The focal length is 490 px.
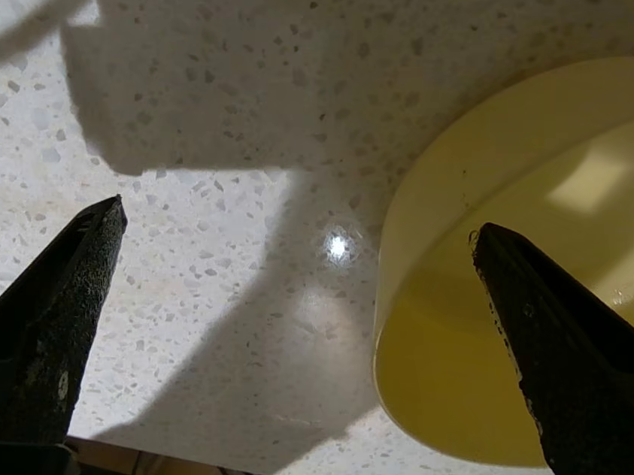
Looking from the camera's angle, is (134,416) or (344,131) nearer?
(344,131)

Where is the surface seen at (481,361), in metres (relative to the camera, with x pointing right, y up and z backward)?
(0.057, -0.044, -0.177)

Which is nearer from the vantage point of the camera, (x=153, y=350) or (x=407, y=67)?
(x=407, y=67)

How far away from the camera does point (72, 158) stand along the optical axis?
13.8cm

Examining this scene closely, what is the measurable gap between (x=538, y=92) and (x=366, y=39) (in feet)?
0.142

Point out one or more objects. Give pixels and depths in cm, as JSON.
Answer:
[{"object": "yellow bowl", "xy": [562, 196], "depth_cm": 15.8}]

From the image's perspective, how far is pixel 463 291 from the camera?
17.6 centimetres

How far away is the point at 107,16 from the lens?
117mm

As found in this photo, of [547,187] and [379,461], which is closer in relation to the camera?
[547,187]

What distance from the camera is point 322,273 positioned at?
17.1 centimetres

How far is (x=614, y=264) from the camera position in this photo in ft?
0.570

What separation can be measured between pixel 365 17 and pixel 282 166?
46 mm

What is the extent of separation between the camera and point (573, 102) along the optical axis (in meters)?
0.111

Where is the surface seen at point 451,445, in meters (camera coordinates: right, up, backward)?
(0.039, -0.061, -0.148)

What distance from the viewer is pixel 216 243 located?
0.160m

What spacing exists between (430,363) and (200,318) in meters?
0.083

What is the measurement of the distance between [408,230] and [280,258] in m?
0.054

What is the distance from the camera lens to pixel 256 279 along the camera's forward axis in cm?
17.0
